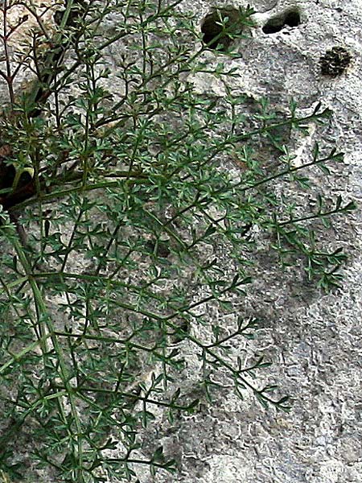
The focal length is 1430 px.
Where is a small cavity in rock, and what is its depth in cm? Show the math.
Position in the image: (282, 22)
Edge pixels: (262, 30), (299, 14)
Size in the image = √((299 - 262)² + (30 - 14)²) = 40 px
Actual size ≈ 2.0 cm
Distance = focal length · actual size / size in the image = 1430 · 2.0 / 40 = 71.5 cm
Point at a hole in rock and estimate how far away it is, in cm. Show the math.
Position in the image: (218, 29)
Edge pixels: (208, 47), (233, 8)
Size in the image = √((233 - 208)² + (47 - 8)²) = 46 px
Actual size ≈ 2.3 cm
Distance = focal length · actual size / size in the image = 1430 · 2.3 / 46 = 71.5 cm
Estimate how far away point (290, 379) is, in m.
0.641
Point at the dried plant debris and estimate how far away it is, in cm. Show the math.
Position in the image: (335, 61)
Edge pixels: (322, 73), (347, 50)
Size in the image = √((347 - 322)² + (73 - 50)²) = 34 px
Actual size ≈ 1.7 cm
Distance = focal length · actual size / size in the image = 1430 · 1.7 / 34 = 71.5 cm
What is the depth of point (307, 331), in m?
0.649
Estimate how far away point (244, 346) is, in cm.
64.6
